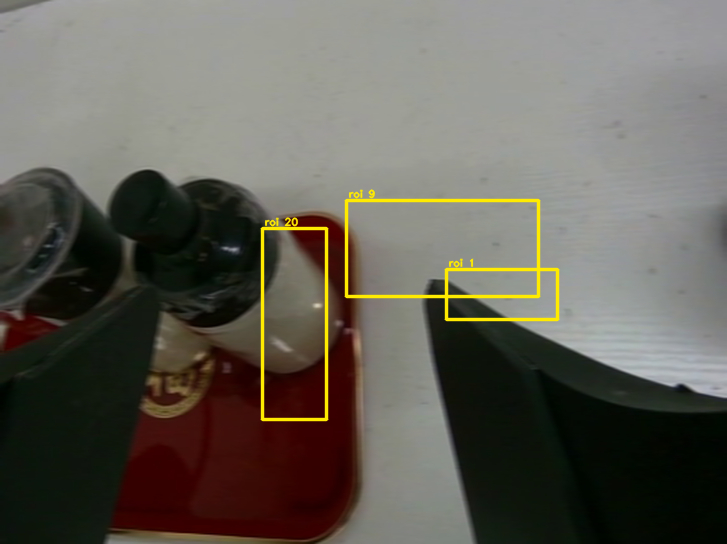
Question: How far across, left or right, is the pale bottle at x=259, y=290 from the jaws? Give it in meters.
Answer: 0.014 meters left

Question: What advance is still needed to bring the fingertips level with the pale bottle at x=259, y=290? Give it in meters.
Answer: 0.033 meters

